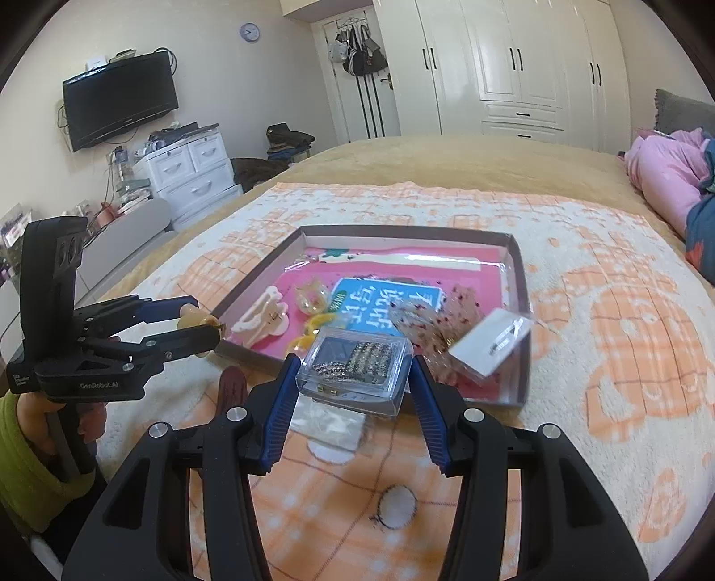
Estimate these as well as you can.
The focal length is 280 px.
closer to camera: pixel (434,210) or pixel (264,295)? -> pixel (264,295)
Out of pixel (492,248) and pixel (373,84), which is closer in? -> pixel (492,248)
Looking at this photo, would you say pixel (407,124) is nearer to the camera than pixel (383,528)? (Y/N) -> N
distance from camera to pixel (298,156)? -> 224.1 cm
